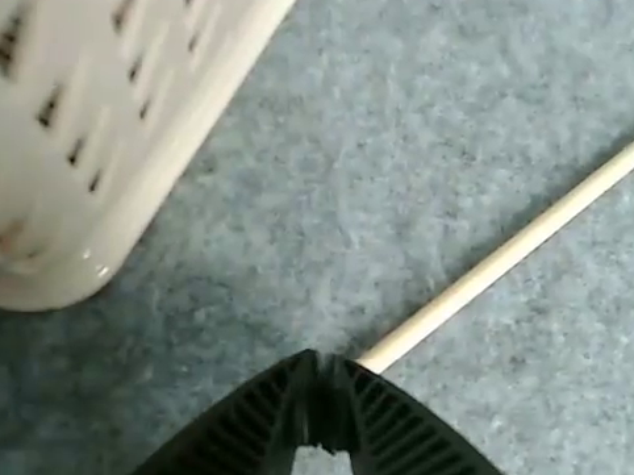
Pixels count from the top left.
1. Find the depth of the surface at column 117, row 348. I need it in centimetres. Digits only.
13.1
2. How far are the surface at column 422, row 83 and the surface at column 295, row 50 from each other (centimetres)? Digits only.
3.4
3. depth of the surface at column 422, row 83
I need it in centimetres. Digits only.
15.6
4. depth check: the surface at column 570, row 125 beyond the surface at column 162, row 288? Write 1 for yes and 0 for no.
1
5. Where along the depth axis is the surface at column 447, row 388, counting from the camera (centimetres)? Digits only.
14.2
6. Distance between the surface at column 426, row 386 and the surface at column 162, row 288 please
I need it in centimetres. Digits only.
6.6
